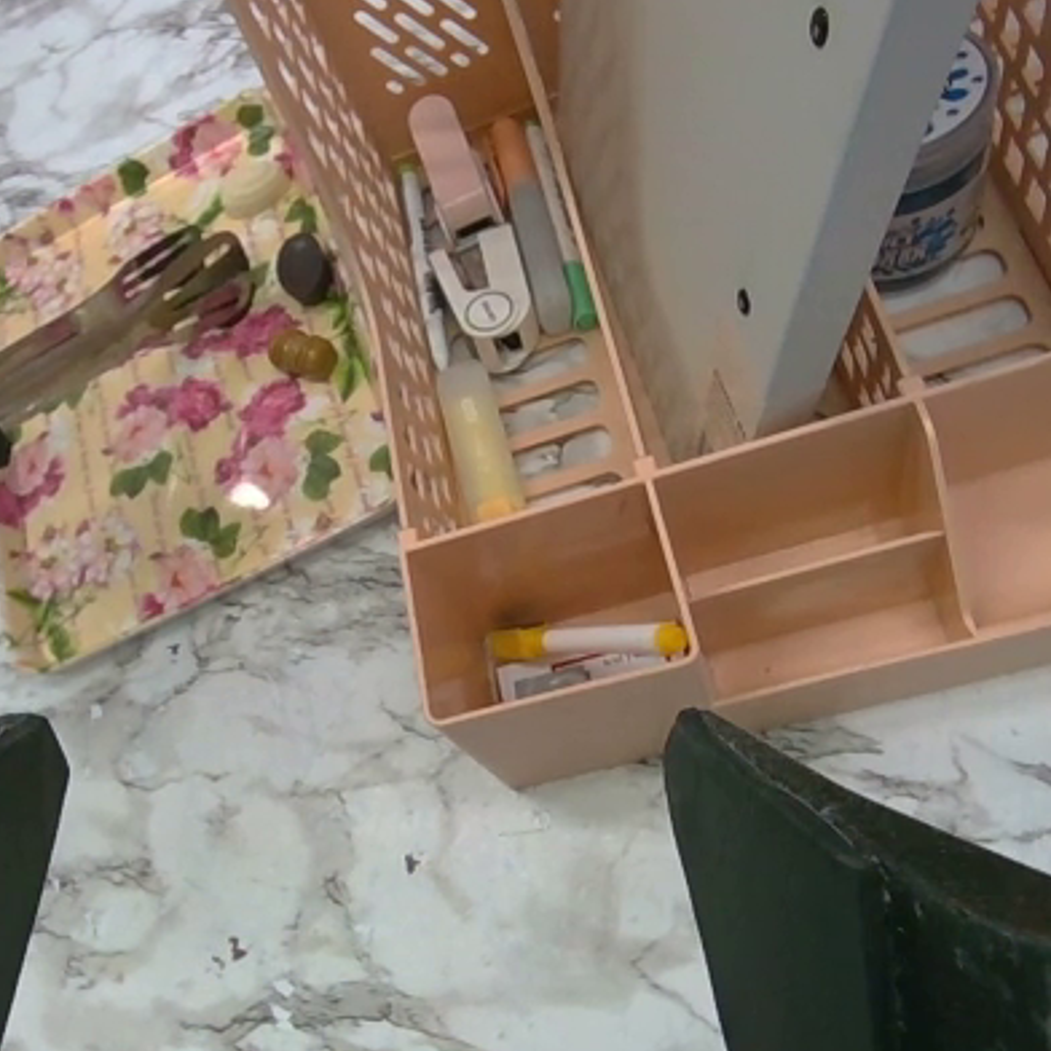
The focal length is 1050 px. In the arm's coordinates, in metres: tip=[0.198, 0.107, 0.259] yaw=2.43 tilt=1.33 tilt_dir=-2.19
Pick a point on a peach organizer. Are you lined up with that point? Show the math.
Peach organizer: at (1025, 497)
Going straight down, the gripper lands at: (645, 948)
Gap right in the picture ~ 0.145 m
Gap up in the picture ~ 0.133 m
Picture right, in the arm's axes = (cos(yaw), sin(yaw)) = (cos(2.43), sin(2.43)) = (-0.757, 0.653)
Picture up, in the arm's axes = (-sin(yaw), cos(yaw)) = (-0.653, -0.757)
Move = gap right * picture right + gap up * picture up = 0.145 * (-0.757, 0.653) + 0.133 * (-0.653, -0.757) = (-0.197, -0.006) m
Goal = tip + move = (0.198, 0.107) + (-0.197, -0.006) = (0.001, 0.101) m
Distance to move = sqrt((-0.197)**2 + (-0.006)**2) = 0.197 m
Lined up (within 0.02 m)? 0.197 >= 0.02, so no
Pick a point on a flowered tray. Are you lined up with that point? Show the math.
Flowered tray: at (197, 470)
Going straight down, the gripper lands at: (645, 948)
Gap right in the picture ~ -0.187 m
Gap up in the picture ~ 0.229 m
Picture right, in the arm's axes = (cos(yaw), sin(yaw)) = (cos(2.43), sin(2.43)) = (-0.757, 0.653)
Picture up, in the arm's axes = (-sin(yaw), cos(yaw)) = (-0.653, -0.757)
Move = gap right * picture right + gap up * picture up = -0.187 * (-0.757, 0.653) + 0.229 * (-0.653, -0.757) = (-0.008, -0.295) m
Goal = tip + move = (0.198, 0.107) + (-0.008, -0.295) = (0.190, -0.188) m
Distance to move = sqrt((-0.008)**2 + (-0.295)**2) = 0.295 m
Lined up (within 0.02 m)? 0.295 >= 0.02, so no
